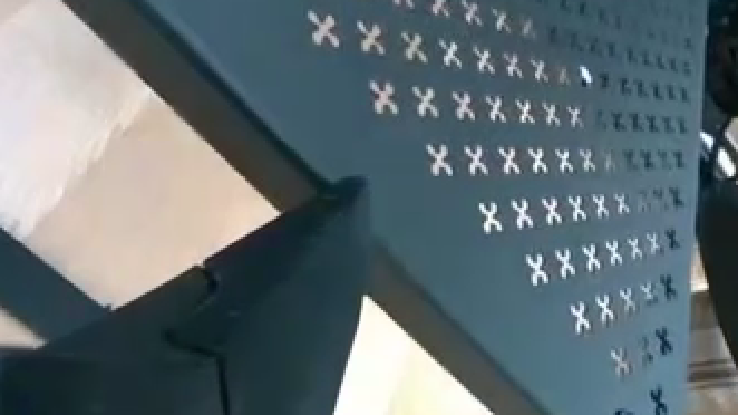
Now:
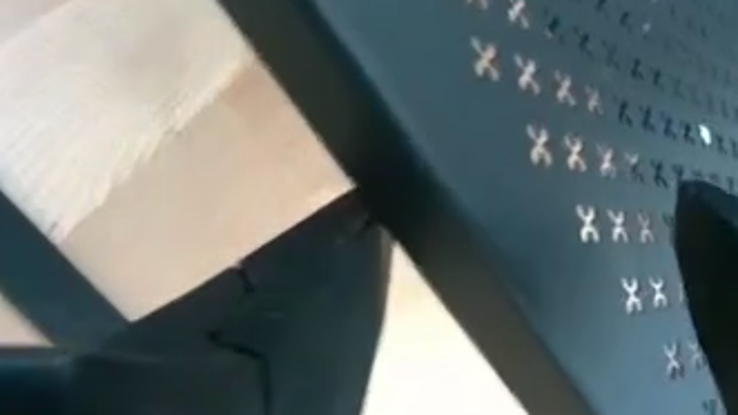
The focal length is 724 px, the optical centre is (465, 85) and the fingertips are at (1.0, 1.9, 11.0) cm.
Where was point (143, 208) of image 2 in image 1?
[100, 202]
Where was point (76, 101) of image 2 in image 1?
[25, 110]
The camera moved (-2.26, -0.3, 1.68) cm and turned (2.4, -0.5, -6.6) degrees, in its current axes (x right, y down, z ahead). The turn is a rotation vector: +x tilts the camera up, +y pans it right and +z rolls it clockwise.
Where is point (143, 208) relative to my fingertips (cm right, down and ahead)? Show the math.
Match in image 1: (100, 202)
Lens distortion: small
With the camera's turn undone = (100, 202) rotated by (-2.4, 0.5, 6.6) degrees = (93, 190)
Disparity in x = 93 − 143 = -50 px
Pixels from centre = 93 − 465 = -372 px
Depth = (focal length × move right − pixels from centre × move ahead) ÷ disparity = (724 × (-2.26) − (-372) × 1.68) ÷ (-50) = (-1636.24 − (-624.96)) ÷ (-50) = -1011.28 ÷ (-50) = 20.2 cm
Right of the camera = (x − centre x) × depth ÷ focal length = (143 − 465) × 20.2 ÷ 724 = -9.0 cm
Down from the camera = (y − centre y) × depth ÷ focal length = (208 − 85) × 20.2 ÷ 724 = 3.4 cm
From the fingertips = (right, down, depth) − fingertips = (-9.0, 3.4, 20.2) − (1.0, 1.9, 11.0) = (-10.0, 1.5, 9.2) cm
Would the fingertips close on that exact spot? no
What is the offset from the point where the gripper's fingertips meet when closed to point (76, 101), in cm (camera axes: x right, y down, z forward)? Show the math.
Match in image 1: (25, 110)
Lens distortion: too large to triangulate
Depth by eye ≈ 19.0 cm
Right of the camera = (x − centre x) × depth ÷ focal length = (76 − 465) × 19.0 ÷ 724 = -10.2 cm
Down from the camera = (y − centre y) × depth ÷ focal length = (101 − 85) × 19.0 ÷ 724 = 0.4 cm
From the fingertips = (right, down, depth) − fingertips = (-10.2, 0.4, 19.0) − (1.0, 1.9, 11.0) = (-11.2, -1.5, 8.0) cm
Would the fingertips close on that exact spot? no
